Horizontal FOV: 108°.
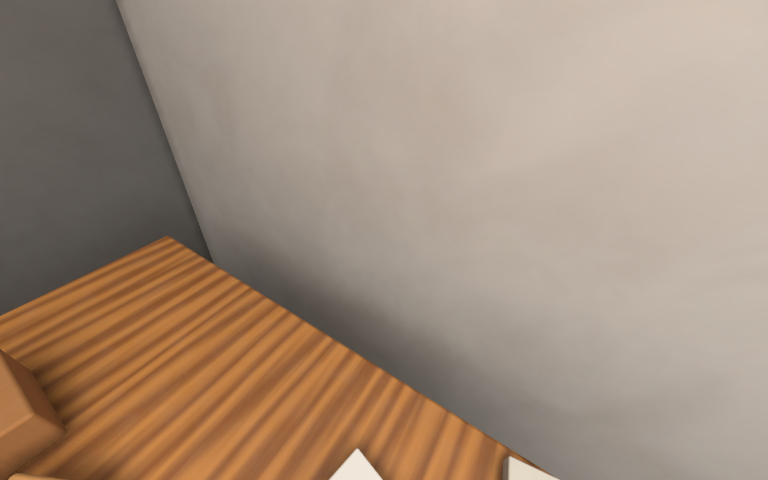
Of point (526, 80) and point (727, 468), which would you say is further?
point (727, 468)

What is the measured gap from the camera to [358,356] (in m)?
0.638

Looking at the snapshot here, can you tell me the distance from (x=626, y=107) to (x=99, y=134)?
147.7cm

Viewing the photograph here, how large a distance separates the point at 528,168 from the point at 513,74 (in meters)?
0.169

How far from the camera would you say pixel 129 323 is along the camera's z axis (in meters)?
0.636

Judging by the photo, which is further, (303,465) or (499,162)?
(499,162)

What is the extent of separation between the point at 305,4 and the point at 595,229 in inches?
29.60

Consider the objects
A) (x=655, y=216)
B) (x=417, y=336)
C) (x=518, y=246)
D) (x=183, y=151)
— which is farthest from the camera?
(x=183, y=151)

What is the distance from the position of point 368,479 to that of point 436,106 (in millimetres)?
678

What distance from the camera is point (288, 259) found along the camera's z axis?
118.2cm

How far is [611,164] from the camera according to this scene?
1.583ft

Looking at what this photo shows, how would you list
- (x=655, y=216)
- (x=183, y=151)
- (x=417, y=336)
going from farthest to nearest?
(x=183, y=151) > (x=417, y=336) > (x=655, y=216)

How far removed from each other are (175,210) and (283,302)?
656mm

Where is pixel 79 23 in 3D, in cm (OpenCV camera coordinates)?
(-91.2, -64.8, 84.7)

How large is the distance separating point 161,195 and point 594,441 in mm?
1826

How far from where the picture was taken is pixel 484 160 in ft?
1.913

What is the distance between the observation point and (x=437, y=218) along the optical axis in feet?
2.338

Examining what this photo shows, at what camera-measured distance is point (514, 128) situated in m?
0.527

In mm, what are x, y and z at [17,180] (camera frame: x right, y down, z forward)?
(-1117, -181, 863)

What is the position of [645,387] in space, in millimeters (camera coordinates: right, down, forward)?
(615, 347, 666)

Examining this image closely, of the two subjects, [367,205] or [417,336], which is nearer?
[367,205]

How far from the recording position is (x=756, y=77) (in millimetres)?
363

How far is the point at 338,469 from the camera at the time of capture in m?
0.457
